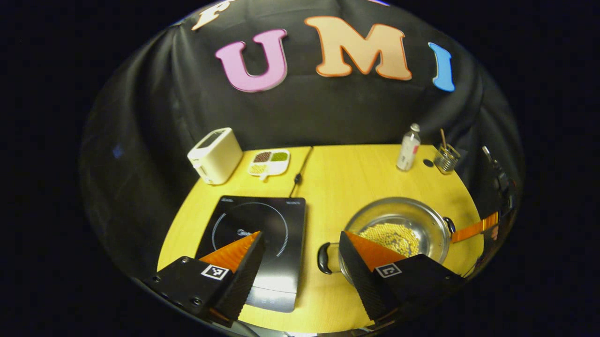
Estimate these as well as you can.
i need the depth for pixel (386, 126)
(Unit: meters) 0.450 m.
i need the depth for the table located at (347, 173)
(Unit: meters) 0.466 m.
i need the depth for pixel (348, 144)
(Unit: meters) 0.543 m.
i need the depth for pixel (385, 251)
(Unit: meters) 0.092 m.
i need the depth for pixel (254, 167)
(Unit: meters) 0.513 m.
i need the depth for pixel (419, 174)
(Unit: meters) 0.428 m.
